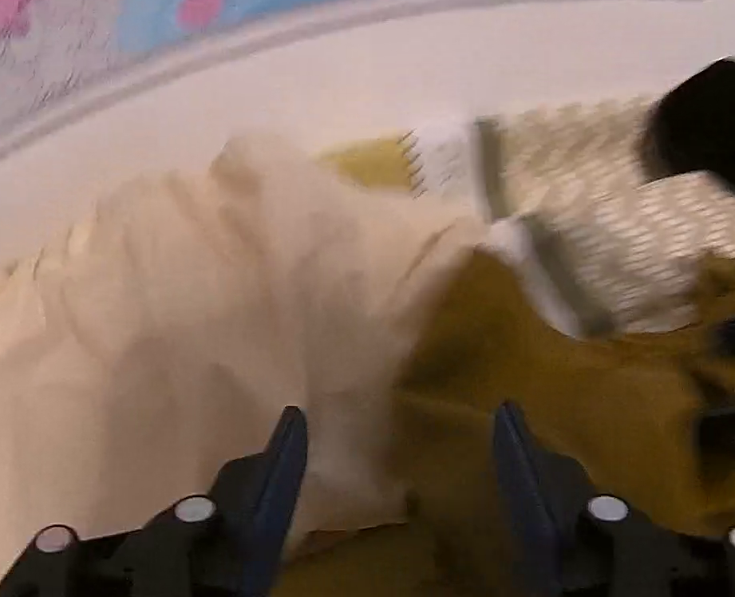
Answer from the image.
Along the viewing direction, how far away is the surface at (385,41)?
Around 11.6 in.
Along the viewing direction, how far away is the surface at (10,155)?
Around 11.2 in.
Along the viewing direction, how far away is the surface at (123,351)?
Around 6.9 in.
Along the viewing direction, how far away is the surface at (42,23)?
Around 8.7 in.
